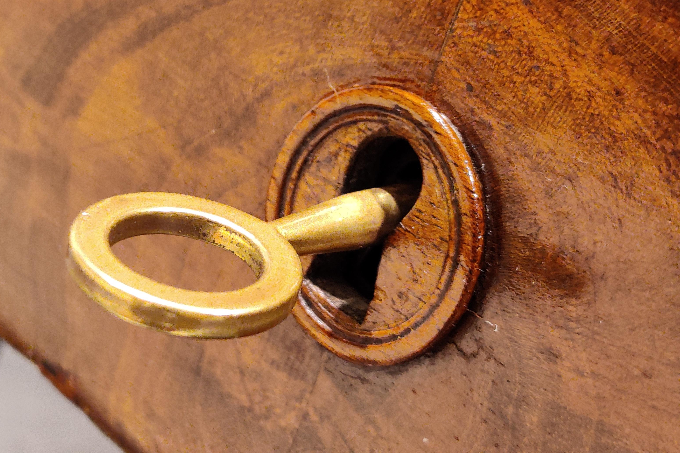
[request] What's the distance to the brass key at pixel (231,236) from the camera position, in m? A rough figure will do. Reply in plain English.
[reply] The brass key at pixel (231,236) lies at roughly 0.14 m from the camera.
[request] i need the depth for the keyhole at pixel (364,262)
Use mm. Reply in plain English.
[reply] The distance between the lens and the keyhole at pixel (364,262) is 165 mm.
